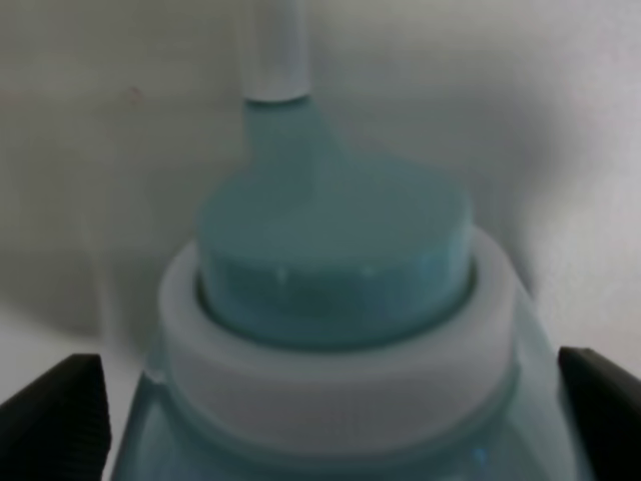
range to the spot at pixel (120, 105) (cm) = 11
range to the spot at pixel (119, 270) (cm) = 13
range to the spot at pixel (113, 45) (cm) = 11
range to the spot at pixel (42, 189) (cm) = 12
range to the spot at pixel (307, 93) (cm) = 11
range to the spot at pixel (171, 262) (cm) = 13
